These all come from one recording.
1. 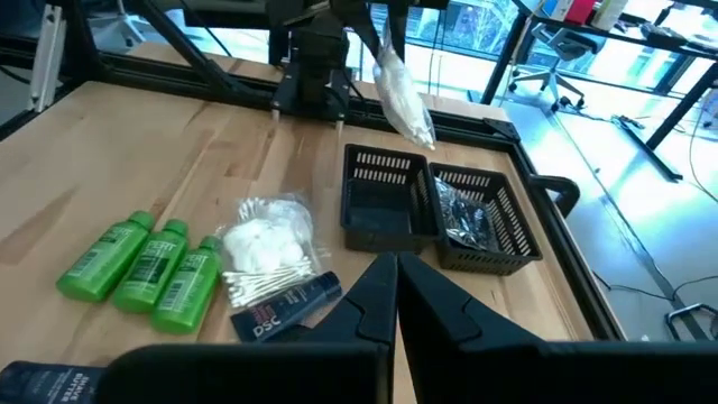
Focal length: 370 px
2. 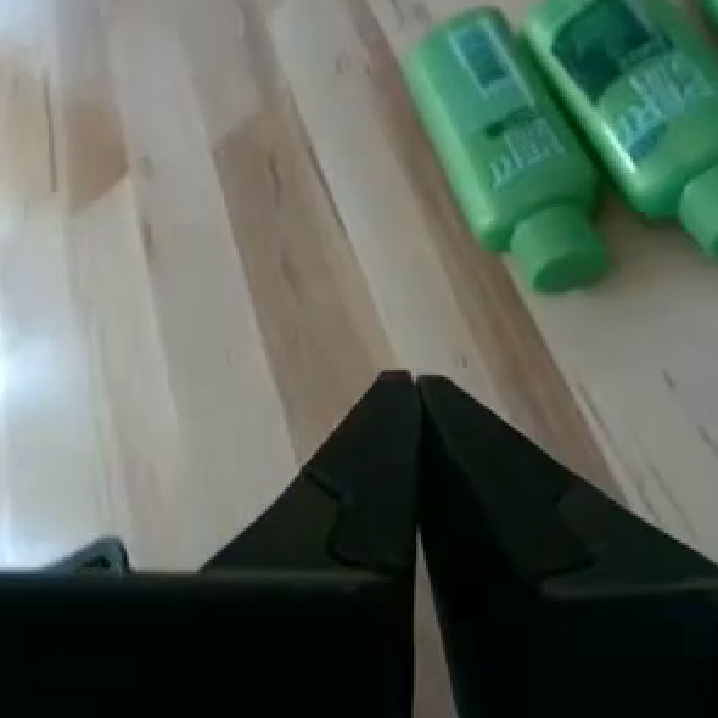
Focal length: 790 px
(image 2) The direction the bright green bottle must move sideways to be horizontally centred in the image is left.
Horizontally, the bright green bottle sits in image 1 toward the left.
